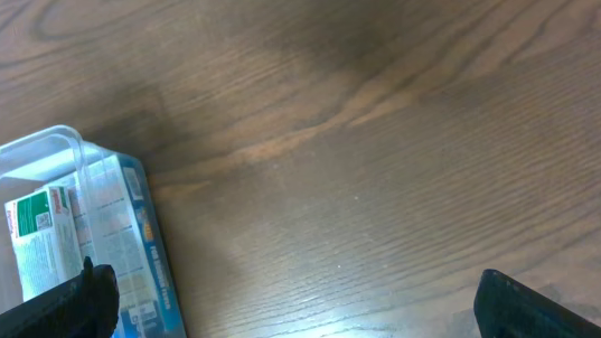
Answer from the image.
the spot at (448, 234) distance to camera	31.1 cm
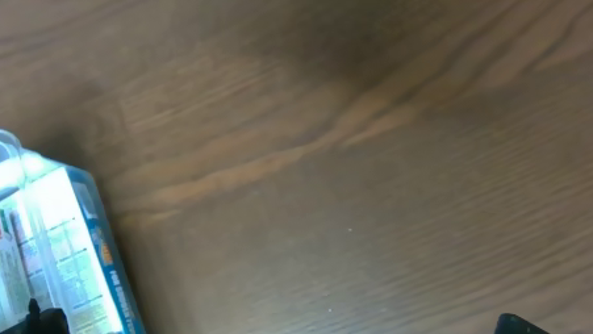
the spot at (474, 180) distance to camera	31.9 cm
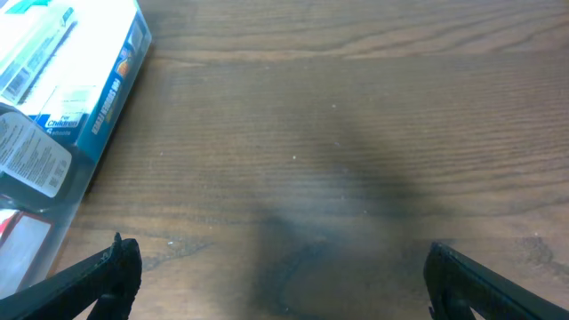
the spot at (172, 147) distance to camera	24.0 cm
